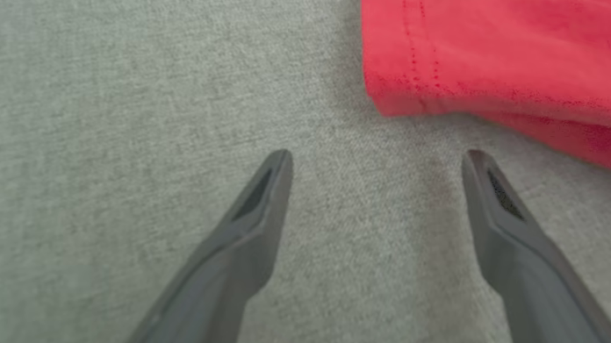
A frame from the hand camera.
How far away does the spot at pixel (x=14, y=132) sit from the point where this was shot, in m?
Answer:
0.115 metres
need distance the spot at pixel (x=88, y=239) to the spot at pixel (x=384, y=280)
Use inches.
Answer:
2.5 inches
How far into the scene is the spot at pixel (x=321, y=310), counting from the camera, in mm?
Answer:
94 millimetres
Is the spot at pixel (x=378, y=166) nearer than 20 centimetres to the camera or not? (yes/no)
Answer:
yes
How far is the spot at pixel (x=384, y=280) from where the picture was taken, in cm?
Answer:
9.7 centimetres
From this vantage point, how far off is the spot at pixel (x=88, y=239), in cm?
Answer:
10.2 centimetres
